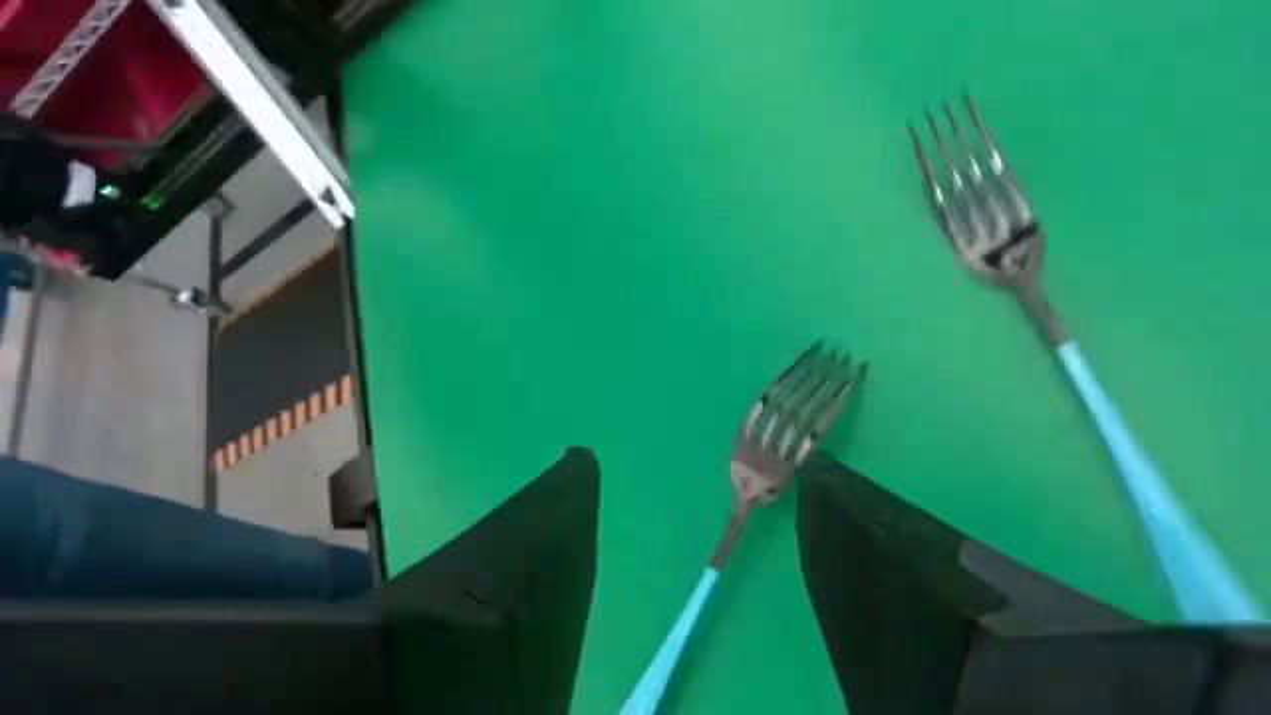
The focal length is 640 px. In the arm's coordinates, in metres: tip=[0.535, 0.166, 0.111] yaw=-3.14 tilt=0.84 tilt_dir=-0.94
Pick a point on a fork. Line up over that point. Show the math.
Fork: pixel (982, 207)
Spot straight below the gripper: (860, 504)
Error right in the picture ~ 0.044 m
Error up in the picture ~ 0.085 m
Picture right, in the arm's axes = (cos(yaw), sin(yaw)) = (cos(-3.14), sin(-3.14)) = (-1.000, -0.002)
Picture up, in the arm's axes = (-sin(yaw), cos(yaw)) = (0.002, -1.000)
Move = error right * picture right + error up * picture up = 0.044 * (-1.000, -0.002) + 0.085 * (0.002, -1.000) = (-0.044, -0.085) m
Target = tip + move = (0.535, 0.166) + (-0.044, -0.085) = (0.491, 0.081) m
Distance to move = sqrt((-0.044)**2 + (-0.085)**2) = 0.096 m
Lined up before the move (within 0.02 m)? 0.096 >= 0.02, so no
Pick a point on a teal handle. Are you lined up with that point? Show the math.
Teal handle: pixel (1212, 594)
Spot straight below the gripper: (860, 504)
Error right in the picture ~ 0.076 m
Error up in the picture ~ -0.023 m
Picture right, in the arm's axes = (cos(yaw), sin(yaw)) = (cos(-3.14), sin(-3.14)) = (-1.000, -0.002)
Picture up, in the arm's axes = (-sin(yaw), cos(yaw)) = (0.002, -1.000)
Move = error right * picture right + error up * picture up = 0.076 * (-1.000, -0.002) + (-0.023) * (0.002, -1.000) = (-0.076, 0.023) m
Target = tip + move = (0.535, 0.166) + (-0.076, 0.023) = (0.459, 0.189) m
Distance to move = sqrt((-0.076)**2 + 0.023**2) = 0.079 m
Lined up (within 0.02 m)? 0.079 >= 0.02, so no
